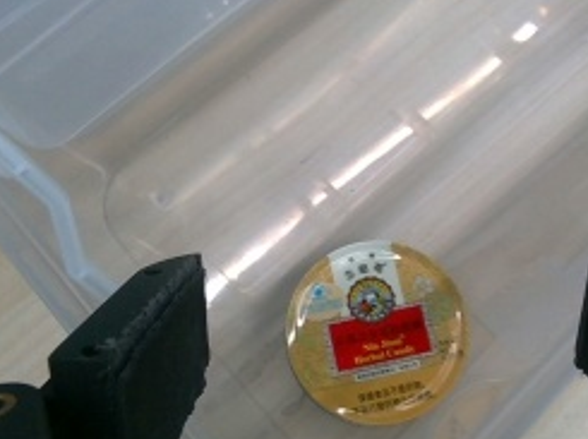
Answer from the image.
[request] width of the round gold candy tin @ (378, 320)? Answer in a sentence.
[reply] The physical width of the round gold candy tin @ (378, 320) comes out to 6.8 cm.
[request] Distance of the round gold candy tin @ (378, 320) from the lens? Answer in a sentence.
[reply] The z-distance from the camera to the round gold candy tin @ (378, 320) is 19.7 cm.
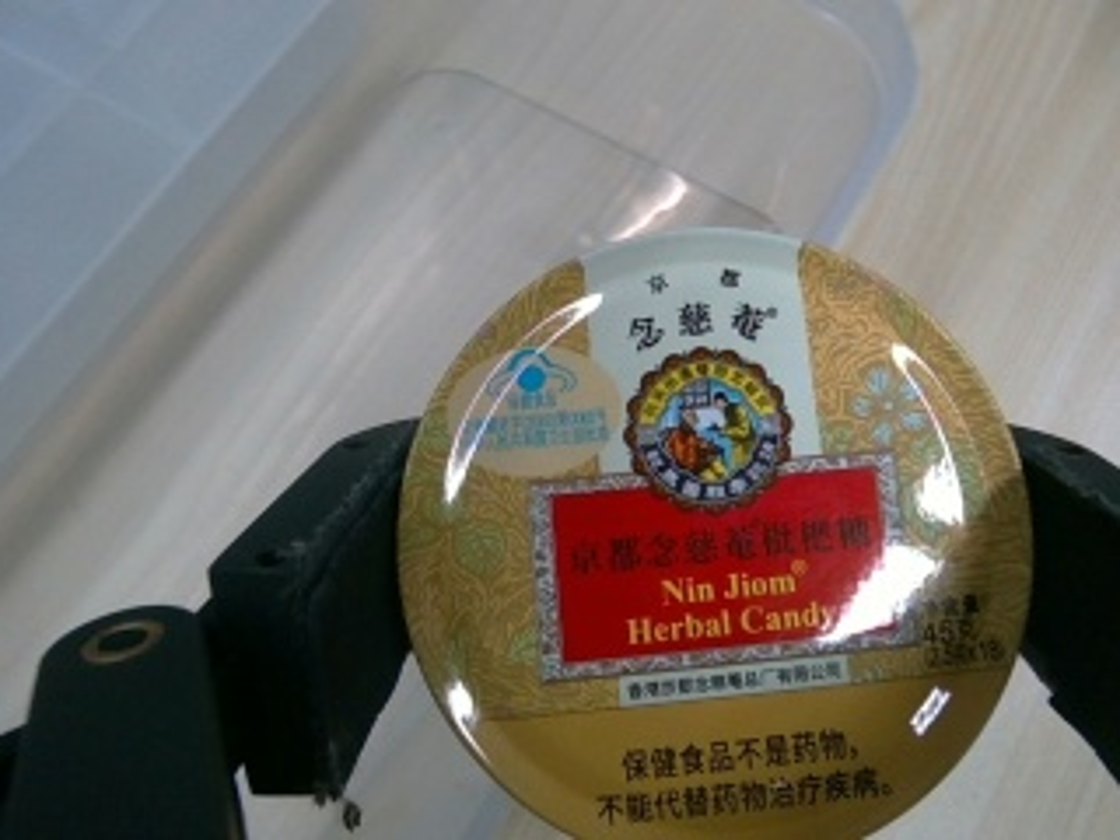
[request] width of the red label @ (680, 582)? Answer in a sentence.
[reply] The physical width of the red label @ (680, 582) comes out to 1.4 cm.
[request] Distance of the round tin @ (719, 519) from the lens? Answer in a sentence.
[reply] The z-distance from the camera to the round tin @ (719, 519) is 8.0 cm.
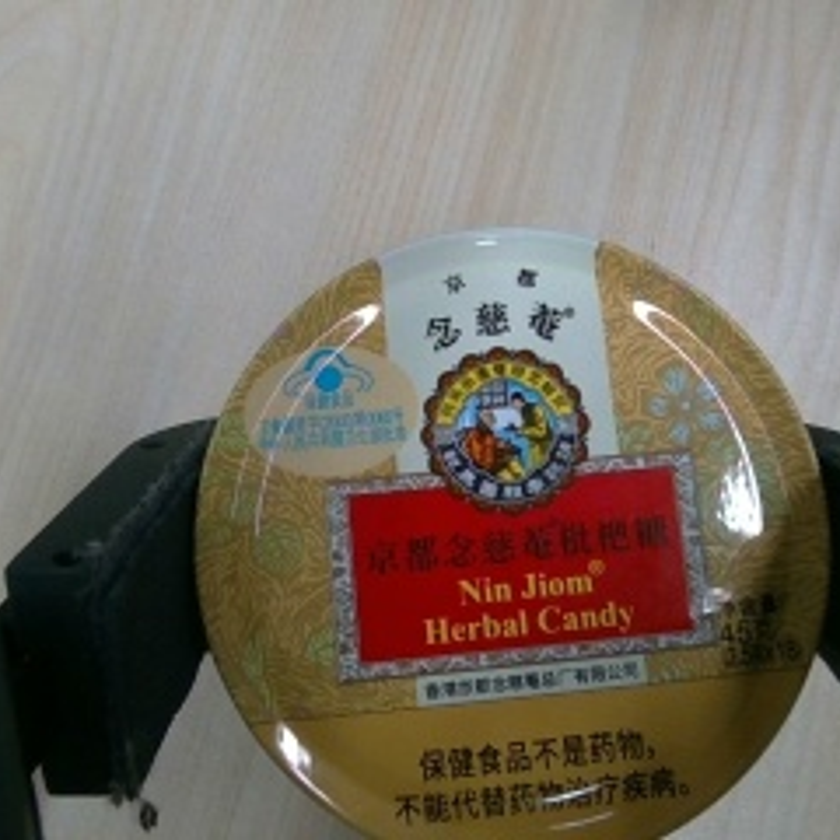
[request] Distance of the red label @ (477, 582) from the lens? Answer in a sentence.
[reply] The z-distance from the camera to the red label @ (477, 582) is 8.0 cm.
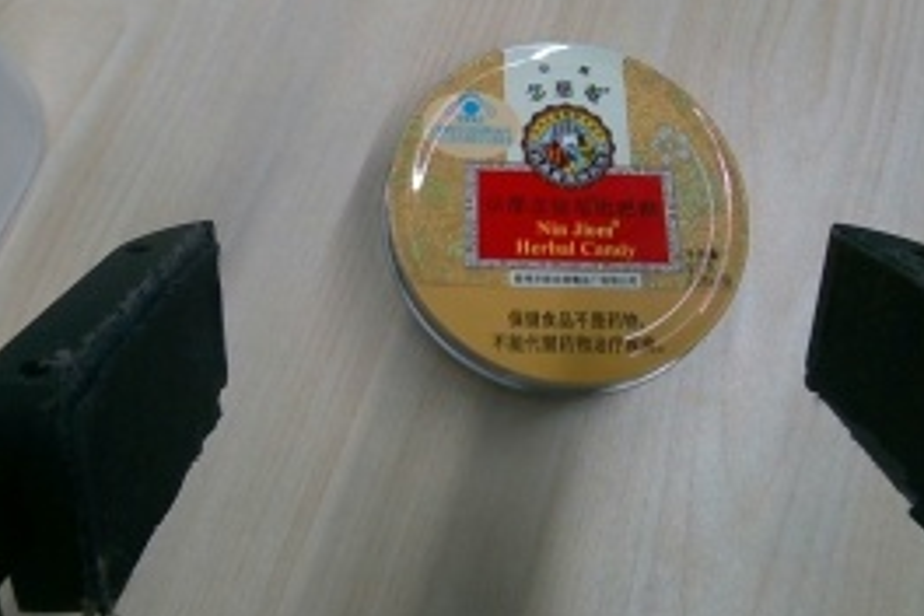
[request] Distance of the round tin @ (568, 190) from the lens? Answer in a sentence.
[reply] The z-distance from the camera to the round tin @ (568, 190) is 14.7 cm.
